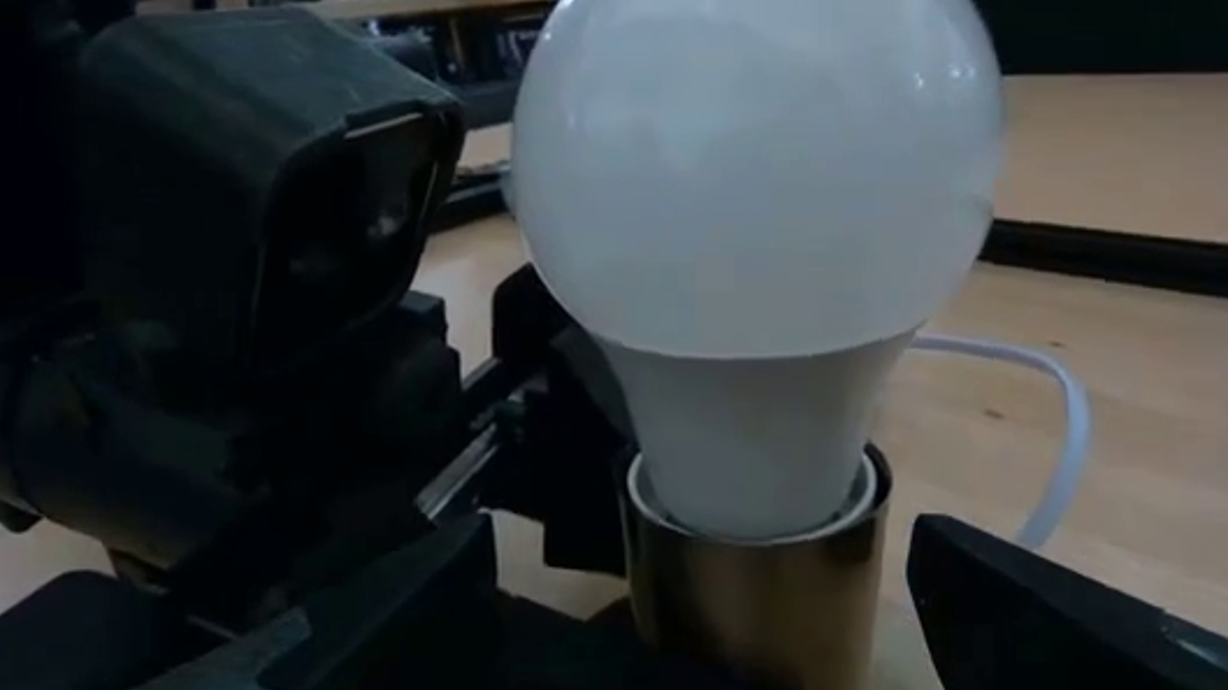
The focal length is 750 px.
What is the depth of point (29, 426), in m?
0.139
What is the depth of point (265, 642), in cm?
6.7
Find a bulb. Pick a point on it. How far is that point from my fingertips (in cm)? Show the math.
Where the fingertips would meet: at (701, 541), depth ≈ 10.9 cm
Bulb: at (757, 133), depth ≈ 7.8 cm
Forward = object depth - fingertip depth = 7.8 - 10.9 = -3.1 cm
Right of the fingertips ≈ 0.3 cm
Down from the fingertips ≈ -4.8 cm
Total distance = √(forward² + right² + down²) = √((-3.1)² + 0.3² + (-4.8)²) = 5.7 cm
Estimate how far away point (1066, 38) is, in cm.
115.5
